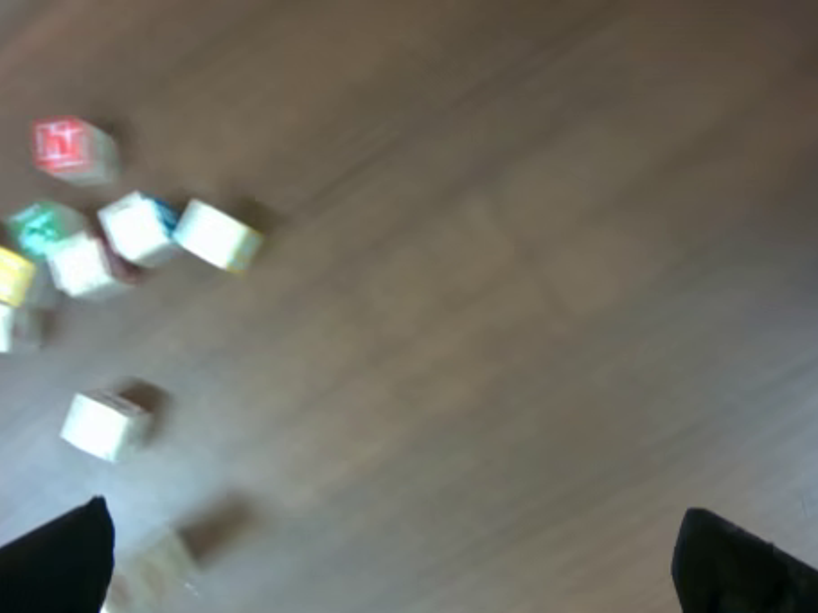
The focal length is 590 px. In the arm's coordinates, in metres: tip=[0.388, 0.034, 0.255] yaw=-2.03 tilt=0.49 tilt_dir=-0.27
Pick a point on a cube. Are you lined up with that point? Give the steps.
Cube: at (137, 218)
Spot straight below the gripper: (438, 402)
Error right in the picture ~ -0.183 m
Error up in the picture ~ 0.111 m
Picture right, in the arm's axes = (cos(yaw), sin(yaw)) = (cos(-2.03), sin(-2.03)) = (-0.443, -0.896)
Picture up, in the arm's axes = (-sin(yaw), cos(yaw)) = (0.896, -0.443)
Move = error right * picture right + error up * picture up = -0.183 * (-0.443, -0.896) + 0.111 * (0.896, -0.443) = (0.181, 0.115) m
Goal = tip + move = (0.388, 0.034) + (0.181, 0.115) = (0.569, 0.149) m
Length of the move = sqrt(0.181**2 + 0.115**2) = 0.214 m
Lined up (within 0.02 m)? 0.214 >= 0.02, so no
